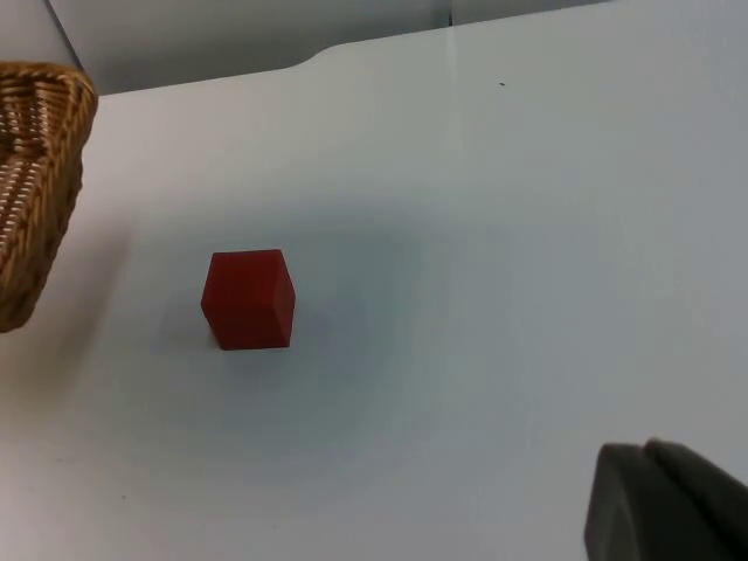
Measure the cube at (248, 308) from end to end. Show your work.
Real size ≈ 6.8 cm
Edges: (245, 252), (251, 349)
Size in the image = √((251 - 245)² + (349 - 252)²) = 97 px
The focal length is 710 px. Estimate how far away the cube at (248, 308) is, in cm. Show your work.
Distance from the camera = focal length × real size / size in the image = 710 × 6.8 / 97 = 49.8 cm
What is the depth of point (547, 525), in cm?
39.8
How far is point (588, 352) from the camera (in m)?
0.468
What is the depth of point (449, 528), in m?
0.404
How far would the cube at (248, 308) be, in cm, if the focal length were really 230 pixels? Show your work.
Distance from the camera = focal length × real size / size in the image = 230 × 6.8 / 97 = 16.1 cm
